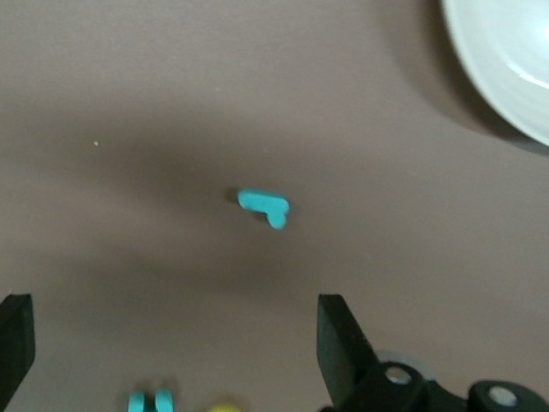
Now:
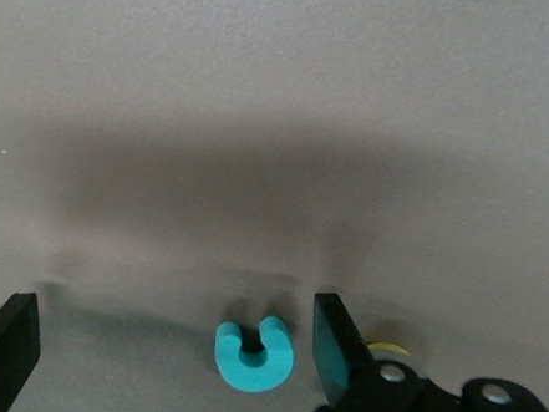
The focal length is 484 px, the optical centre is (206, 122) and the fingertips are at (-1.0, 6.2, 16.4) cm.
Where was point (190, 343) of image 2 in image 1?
[112, 401]
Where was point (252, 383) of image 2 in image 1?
out of view
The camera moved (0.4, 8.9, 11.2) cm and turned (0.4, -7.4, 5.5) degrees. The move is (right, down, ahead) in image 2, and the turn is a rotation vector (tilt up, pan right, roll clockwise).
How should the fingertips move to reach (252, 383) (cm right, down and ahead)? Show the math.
In image 1: out of view, so can't triangulate
Estimated depth ≈ 15.2 cm
Right of the camera = (x - centre x) × depth / focal length = (252 - 206) × 15.2 / 484 = 1.4 cm
Down from the camera = (y - centre y) × depth / focal length = (383 - 122) × 15.2 / 484 = 8.2 cm
From the fingertips = (right, down, depth) - fingertips = (1.4, 8.2, 15.2) - (-1.0, 6.2, 16.4) = (2.4, 2.0, -1.2) cm
Between the fingers? no
